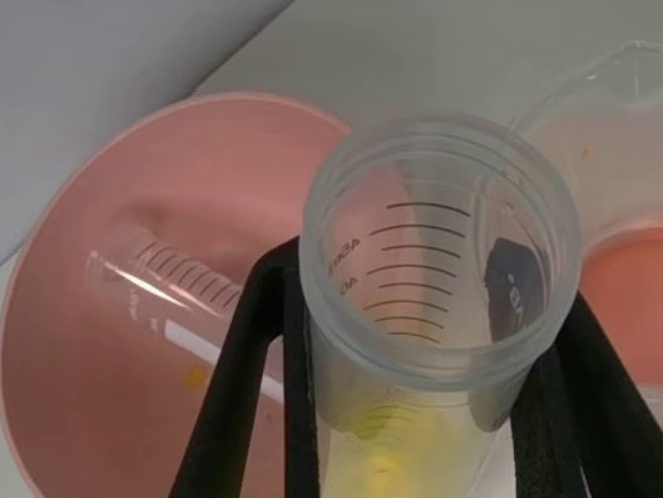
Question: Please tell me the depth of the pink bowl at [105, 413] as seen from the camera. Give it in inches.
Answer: 11.5 inches

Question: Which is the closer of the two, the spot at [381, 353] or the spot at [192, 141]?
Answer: the spot at [381, 353]

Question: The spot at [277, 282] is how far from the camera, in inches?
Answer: 4.7 inches

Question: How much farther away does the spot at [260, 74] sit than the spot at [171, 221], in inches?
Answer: 2.4 inches

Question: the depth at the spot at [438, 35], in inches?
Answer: 13.4 inches

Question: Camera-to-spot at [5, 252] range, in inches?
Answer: 15.1 inches

